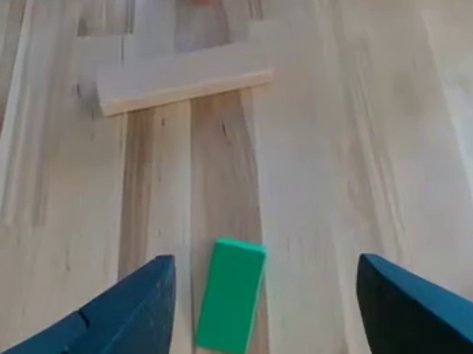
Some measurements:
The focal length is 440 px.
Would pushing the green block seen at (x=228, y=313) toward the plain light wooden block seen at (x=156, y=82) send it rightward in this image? no
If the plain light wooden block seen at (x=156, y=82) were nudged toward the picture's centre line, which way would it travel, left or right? right
